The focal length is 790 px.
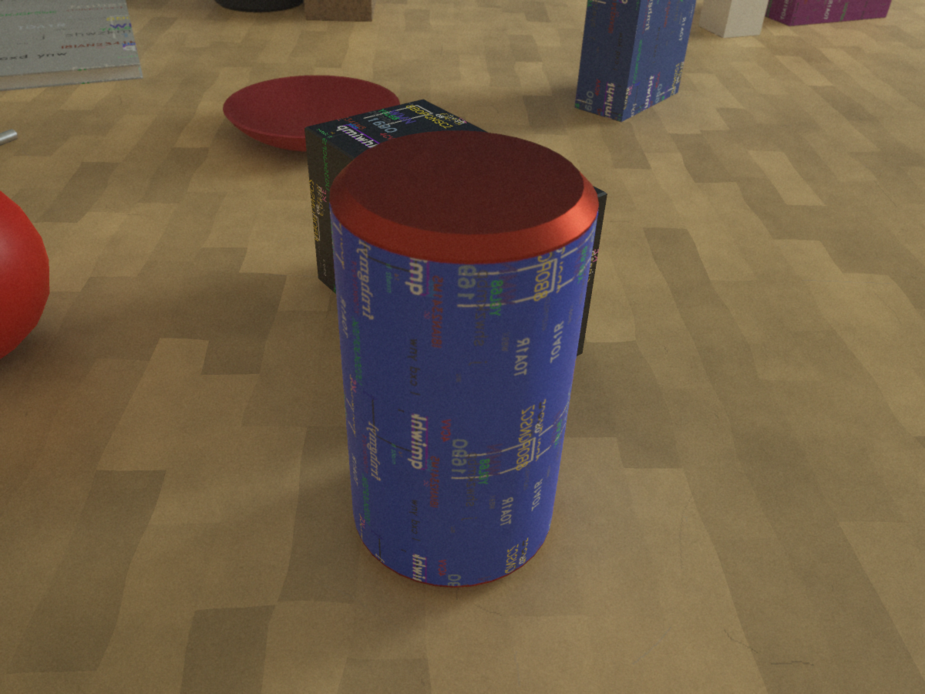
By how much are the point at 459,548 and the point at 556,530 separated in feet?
0.155

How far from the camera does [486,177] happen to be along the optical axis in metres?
0.192

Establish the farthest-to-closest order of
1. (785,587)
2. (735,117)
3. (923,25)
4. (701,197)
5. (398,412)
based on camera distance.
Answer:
(923,25) > (735,117) > (701,197) > (785,587) > (398,412)

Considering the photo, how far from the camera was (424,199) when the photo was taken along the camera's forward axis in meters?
0.182

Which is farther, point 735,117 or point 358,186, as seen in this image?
point 735,117

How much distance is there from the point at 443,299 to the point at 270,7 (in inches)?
26.45

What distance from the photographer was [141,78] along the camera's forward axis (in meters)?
0.592

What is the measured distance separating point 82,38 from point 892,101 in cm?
63.8

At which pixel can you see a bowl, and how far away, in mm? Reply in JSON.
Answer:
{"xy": [301, 106], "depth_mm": 542}

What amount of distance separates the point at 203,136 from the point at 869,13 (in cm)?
67.4

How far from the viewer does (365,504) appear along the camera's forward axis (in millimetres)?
234

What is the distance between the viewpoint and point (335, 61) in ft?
2.101

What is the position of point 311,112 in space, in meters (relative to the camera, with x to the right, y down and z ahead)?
(-0.103, -0.160, 0.538)

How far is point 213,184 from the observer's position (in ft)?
1.496

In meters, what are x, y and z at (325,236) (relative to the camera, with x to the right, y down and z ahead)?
(-0.061, -0.050, 0.354)

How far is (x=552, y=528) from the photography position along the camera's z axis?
26.2cm

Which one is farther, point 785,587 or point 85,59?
point 85,59

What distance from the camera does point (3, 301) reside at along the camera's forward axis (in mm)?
289
